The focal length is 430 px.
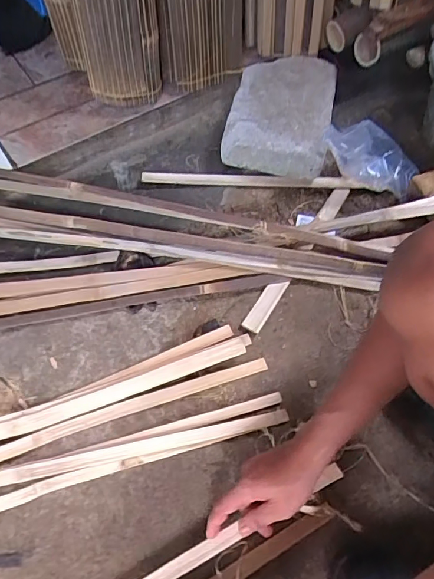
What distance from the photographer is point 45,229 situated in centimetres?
74.1

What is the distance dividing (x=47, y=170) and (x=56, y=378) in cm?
40.9

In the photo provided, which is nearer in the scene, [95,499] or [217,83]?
[95,499]

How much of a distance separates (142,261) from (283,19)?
2.006 ft

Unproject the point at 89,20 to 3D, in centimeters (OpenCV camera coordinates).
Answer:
(-21.8, -45.9, 73.9)

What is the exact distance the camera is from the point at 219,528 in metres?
0.523

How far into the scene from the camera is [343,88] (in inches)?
37.40

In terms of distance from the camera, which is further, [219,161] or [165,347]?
[219,161]

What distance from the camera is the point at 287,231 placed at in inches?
29.74

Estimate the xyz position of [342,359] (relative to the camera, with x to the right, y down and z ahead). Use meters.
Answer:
(0.197, 0.111, 0.681)

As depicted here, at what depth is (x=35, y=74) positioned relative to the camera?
0.949 m

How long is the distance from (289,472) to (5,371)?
0.452 meters

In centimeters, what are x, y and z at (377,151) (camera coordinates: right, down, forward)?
(31.2, -26.8, 84.1)

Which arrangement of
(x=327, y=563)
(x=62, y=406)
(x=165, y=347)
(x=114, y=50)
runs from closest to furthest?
(x=327, y=563) → (x=62, y=406) → (x=165, y=347) → (x=114, y=50)

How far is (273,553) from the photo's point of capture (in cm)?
54.7

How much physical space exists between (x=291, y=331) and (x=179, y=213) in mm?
282

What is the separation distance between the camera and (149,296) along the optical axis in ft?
2.379

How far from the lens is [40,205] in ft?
2.644

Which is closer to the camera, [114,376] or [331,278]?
[114,376]

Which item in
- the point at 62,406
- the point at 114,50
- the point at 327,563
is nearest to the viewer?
the point at 327,563

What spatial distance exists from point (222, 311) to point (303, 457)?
29.2 centimetres

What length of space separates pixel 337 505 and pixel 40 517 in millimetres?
394

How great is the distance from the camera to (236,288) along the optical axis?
0.746m
